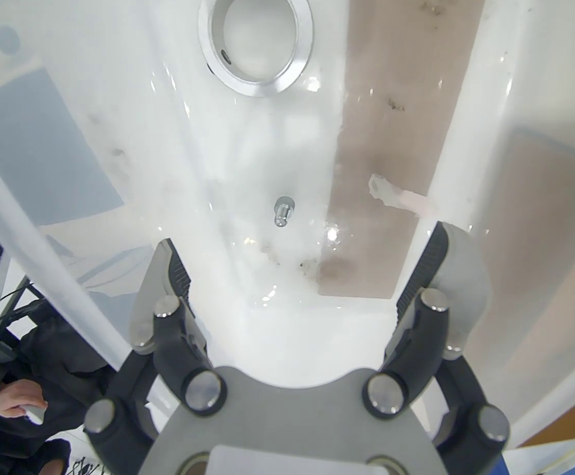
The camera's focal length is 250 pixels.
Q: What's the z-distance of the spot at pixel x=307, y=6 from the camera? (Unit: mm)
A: ~90 millimeters
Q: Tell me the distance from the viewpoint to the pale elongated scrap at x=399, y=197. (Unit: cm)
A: ~15.1 centimeters
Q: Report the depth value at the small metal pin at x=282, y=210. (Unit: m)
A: ~0.151 meters
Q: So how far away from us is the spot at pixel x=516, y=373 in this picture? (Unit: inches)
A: ~5.1 inches
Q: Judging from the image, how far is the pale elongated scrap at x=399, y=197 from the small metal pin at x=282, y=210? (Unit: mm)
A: ~72 millimeters
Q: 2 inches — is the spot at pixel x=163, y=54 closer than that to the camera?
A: No
